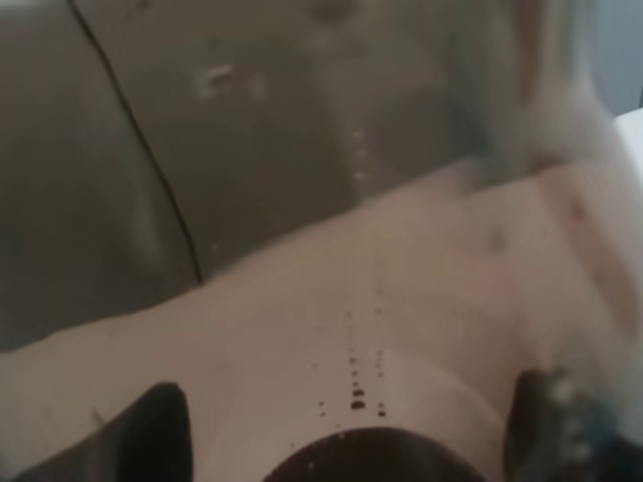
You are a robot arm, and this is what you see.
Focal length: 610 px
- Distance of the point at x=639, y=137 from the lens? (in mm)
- Approximately 291 millimetres.
